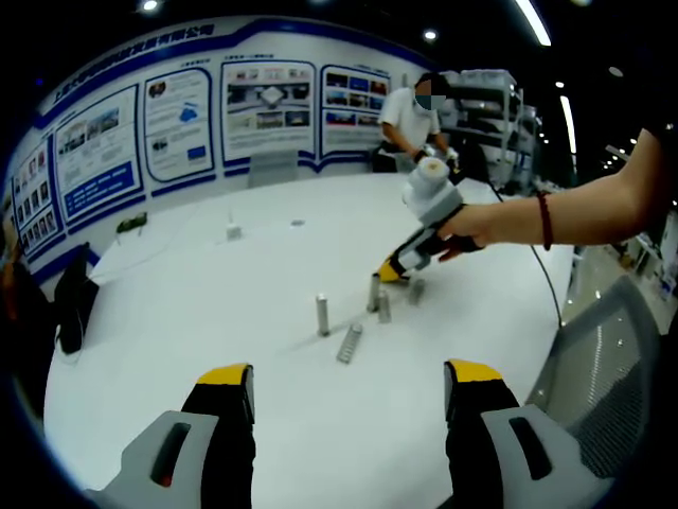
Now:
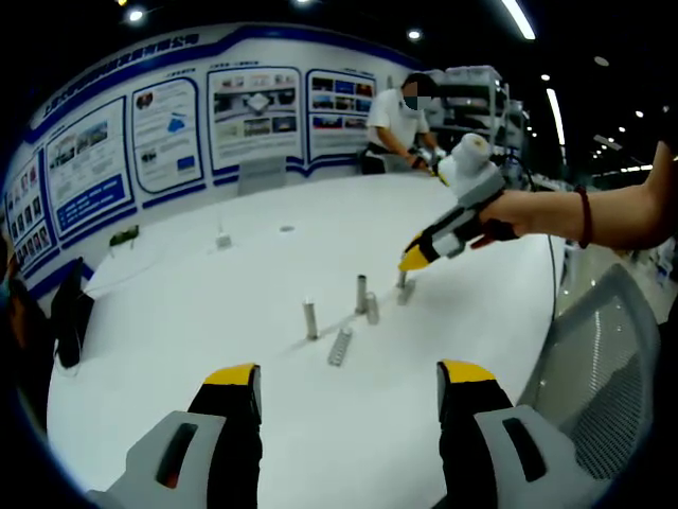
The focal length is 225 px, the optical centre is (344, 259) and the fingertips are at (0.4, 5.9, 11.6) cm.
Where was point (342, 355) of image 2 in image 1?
[351, 353]
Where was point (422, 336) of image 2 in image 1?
[432, 337]
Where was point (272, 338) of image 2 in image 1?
[279, 335]
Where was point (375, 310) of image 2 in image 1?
[387, 308]
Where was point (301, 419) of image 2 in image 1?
[307, 416]
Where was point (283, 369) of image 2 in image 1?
[291, 365]
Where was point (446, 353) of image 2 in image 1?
[454, 353]
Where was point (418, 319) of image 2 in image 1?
[429, 320]
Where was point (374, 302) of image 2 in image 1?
[386, 301]
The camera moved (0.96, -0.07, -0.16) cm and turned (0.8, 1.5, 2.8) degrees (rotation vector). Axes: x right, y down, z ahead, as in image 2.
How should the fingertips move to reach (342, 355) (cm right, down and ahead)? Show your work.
In image 1: (351, 353)
Lens distortion: small
Without the rotation = (351, 353) rotated by (-0.8, -1.5, -2.8) degrees = (350, 356)
Parallax in x = 350 − 342 = 8 px, too small to triangulate
Depth by eye ≈ 24.4 cm
Right of the camera ≈ -0.3 cm
Down from the camera ≈ 11.1 cm
From the fingertips = (right, down, depth) − fingertips = (-0.3, 11.1, 24.4) − (0.4, 5.9, 11.6) = (-0.7, 5.2, 12.8) cm
Between the fingers? no
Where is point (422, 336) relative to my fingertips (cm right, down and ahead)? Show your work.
In image 1: (432, 337)
Lens distortion: small
Without the rotation = (432, 337) rotated by (-0.8, -1.5, -2.8) degrees = (429, 335)
Parallax in x = 429 − 422 = 7 px, too small to triangulate
Depth by eye ≈ 26.2 cm
Right of the camera ≈ 9.9 cm
Down from the camera ≈ 9.7 cm
From the fingertips = (right, down, depth) − fingertips = (9.9, 9.7, 26.2) − (0.4, 5.9, 11.6) = (9.5, 3.8, 14.6) cm
Between the fingers? no
